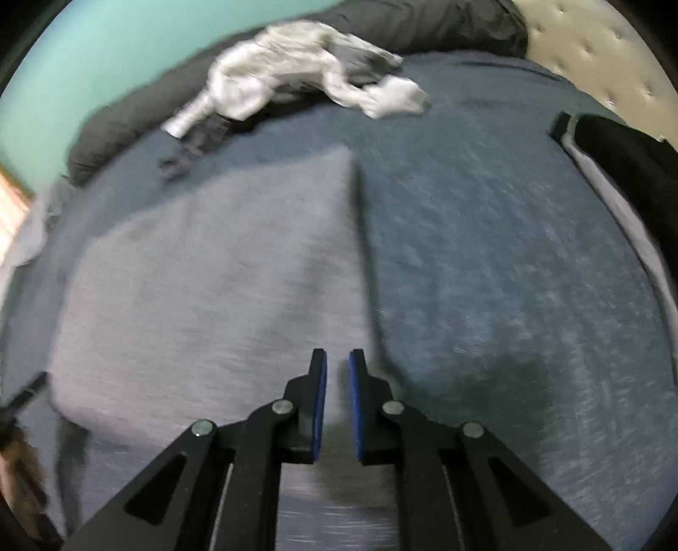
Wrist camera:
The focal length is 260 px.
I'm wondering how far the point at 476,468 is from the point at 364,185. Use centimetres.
roughly 24.4cm

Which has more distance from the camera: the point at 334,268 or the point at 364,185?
the point at 364,185

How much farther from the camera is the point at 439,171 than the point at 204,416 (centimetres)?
roughly 8.3cm

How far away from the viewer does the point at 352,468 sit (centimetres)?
roughly 11.8cm

